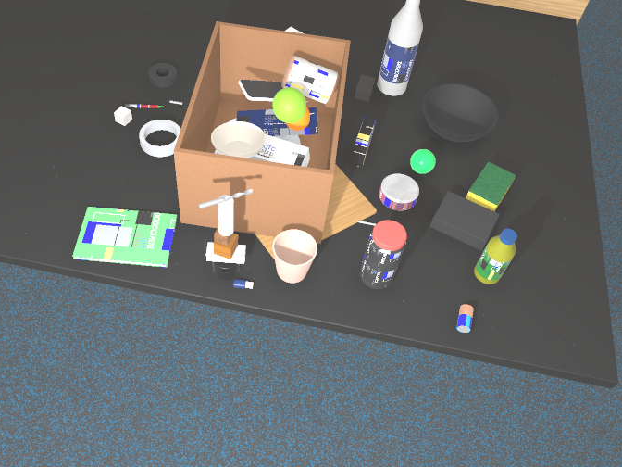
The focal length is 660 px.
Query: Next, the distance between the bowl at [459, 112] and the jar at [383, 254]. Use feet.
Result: roughly 2 feet
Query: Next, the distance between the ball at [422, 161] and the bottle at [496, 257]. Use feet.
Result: roughly 1 foot
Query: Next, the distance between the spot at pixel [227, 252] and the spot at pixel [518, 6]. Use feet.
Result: roughly 4 feet
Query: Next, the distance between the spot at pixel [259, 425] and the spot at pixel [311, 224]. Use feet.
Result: roughly 2 feet
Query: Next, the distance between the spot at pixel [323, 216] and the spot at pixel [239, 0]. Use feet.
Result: roughly 3 feet
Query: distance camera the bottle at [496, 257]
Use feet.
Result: roughly 4 feet
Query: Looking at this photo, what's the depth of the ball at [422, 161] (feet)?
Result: roughly 5 feet
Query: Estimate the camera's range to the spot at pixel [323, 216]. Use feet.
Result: roughly 4 feet
